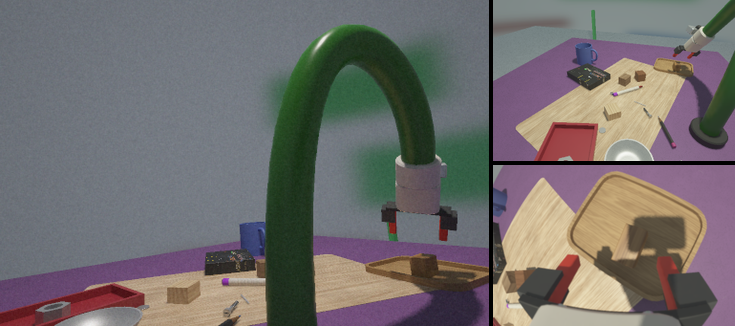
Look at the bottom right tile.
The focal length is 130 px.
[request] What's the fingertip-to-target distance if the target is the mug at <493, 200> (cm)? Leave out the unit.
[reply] 43.3
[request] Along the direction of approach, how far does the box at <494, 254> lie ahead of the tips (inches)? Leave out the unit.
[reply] 3.4
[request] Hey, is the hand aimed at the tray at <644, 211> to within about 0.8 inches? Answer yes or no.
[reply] No
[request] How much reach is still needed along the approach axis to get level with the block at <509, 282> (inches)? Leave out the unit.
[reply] 1.5
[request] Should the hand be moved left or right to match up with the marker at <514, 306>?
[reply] left
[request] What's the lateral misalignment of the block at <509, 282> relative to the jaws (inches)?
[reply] 9.6 to the left
